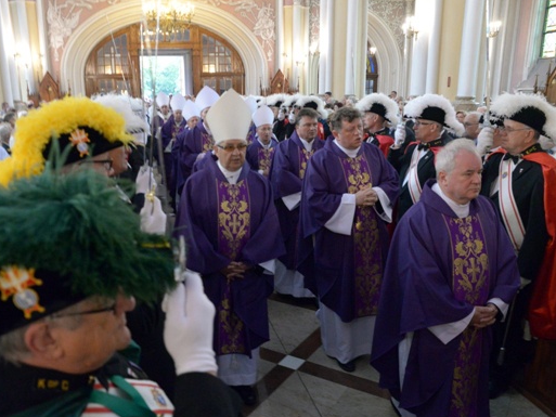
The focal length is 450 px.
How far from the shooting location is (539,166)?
321 centimetres

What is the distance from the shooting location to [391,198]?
13.3ft

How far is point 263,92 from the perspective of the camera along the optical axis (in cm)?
2067

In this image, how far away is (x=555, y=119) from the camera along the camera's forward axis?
3412 mm

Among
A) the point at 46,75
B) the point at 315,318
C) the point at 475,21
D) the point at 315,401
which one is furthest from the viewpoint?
the point at 46,75

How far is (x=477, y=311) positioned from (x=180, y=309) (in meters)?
2.01

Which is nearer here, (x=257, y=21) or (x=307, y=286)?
(x=307, y=286)

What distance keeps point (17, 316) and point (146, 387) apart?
0.43m

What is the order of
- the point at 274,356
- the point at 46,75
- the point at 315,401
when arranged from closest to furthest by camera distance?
the point at 315,401 < the point at 274,356 < the point at 46,75

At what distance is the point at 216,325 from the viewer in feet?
11.0

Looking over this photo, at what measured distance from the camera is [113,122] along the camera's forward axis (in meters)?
2.28

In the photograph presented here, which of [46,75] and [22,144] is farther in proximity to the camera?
[46,75]

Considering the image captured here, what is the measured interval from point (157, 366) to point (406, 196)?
326cm

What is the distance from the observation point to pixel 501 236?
9.07 feet

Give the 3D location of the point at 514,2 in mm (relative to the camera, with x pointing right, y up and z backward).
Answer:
(10065, 8794, -20184)

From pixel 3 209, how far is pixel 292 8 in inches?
832

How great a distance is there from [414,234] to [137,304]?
5.56 feet

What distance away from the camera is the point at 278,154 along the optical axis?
17.2 feet

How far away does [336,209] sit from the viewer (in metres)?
3.86

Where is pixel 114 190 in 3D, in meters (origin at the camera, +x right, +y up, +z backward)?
(-0.38, 0.04, -1.04)

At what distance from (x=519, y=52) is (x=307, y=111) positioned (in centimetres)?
1929

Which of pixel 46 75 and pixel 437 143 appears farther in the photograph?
pixel 46 75

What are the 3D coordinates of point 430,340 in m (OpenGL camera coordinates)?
(0.87, -0.76, -2.63)
